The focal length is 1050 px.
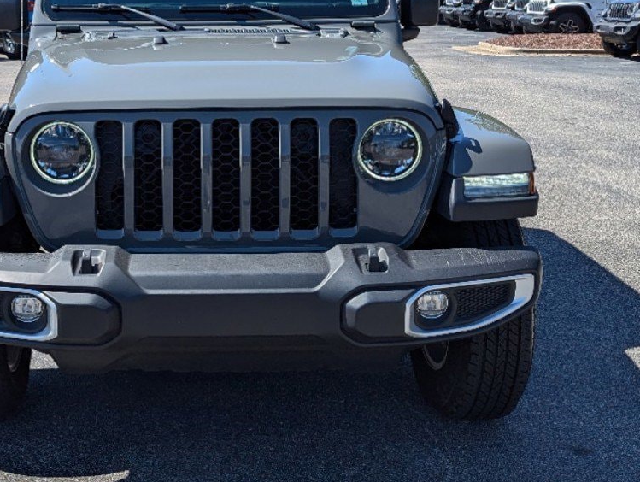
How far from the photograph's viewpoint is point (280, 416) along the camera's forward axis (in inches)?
158

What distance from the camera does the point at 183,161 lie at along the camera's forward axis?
128 inches

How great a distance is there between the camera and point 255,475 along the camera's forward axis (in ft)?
11.6

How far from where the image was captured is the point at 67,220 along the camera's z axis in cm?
322

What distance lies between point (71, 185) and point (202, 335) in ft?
2.13

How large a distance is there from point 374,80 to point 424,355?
1073 mm

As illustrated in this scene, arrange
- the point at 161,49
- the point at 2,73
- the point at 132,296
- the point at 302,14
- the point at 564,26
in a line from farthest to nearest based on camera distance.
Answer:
the point at 564,26 > the point at 2,73 > the point at 302,14 > the point at 161,49 > the point at 132,296

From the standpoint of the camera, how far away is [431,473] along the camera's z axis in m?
3.61

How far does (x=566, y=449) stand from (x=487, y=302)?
0.85m

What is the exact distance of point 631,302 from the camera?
553cm

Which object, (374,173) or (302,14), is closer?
(374,173)

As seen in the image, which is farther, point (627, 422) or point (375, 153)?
point (627, 422)

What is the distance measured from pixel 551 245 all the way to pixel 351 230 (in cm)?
338

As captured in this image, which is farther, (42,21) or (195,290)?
(42,21)

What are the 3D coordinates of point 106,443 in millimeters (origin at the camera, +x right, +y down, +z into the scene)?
(-758, 720, 3718)

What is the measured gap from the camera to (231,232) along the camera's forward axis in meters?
3.28

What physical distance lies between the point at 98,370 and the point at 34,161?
0.69m

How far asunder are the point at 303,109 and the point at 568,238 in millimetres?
3862

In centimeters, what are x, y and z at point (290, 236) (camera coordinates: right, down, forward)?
(-9, -2, 329)

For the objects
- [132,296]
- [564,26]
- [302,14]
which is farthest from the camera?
[564,26]

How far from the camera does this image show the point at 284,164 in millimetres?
3205

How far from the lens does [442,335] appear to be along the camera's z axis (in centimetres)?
317

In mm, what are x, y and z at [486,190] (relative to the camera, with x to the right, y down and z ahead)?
(523, -165, 3425)
